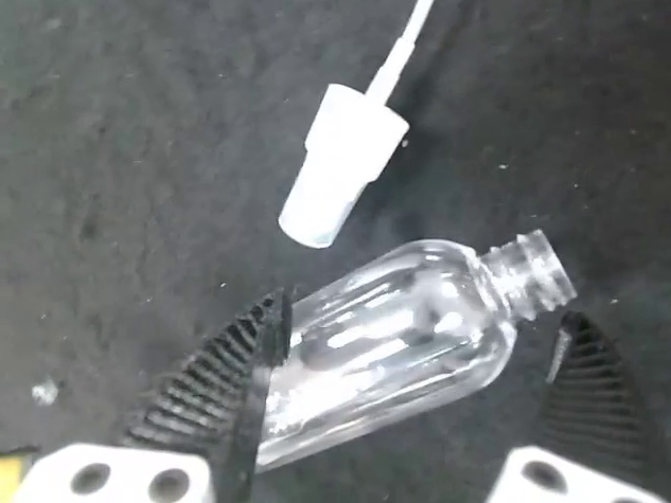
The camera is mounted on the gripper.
does pixel <88, 277> sit closer to the lens than pixel <629, 280> does
no
how far pixel <629, 280> from pixel <213, 245>
(Unit: m) Number only.
0.122
Q: distance between pixel <113, 298> and pixel <549, 103> (m)? Number only.
0.159
I'm trying to tell which is farther from the camera, pixel <480, 102> or pixel <113, 298>.
pixel <113, 298>
Of pixel <213, 245> and pixel <456, 119>, which has the smaller depth?
pixel <456, 119>
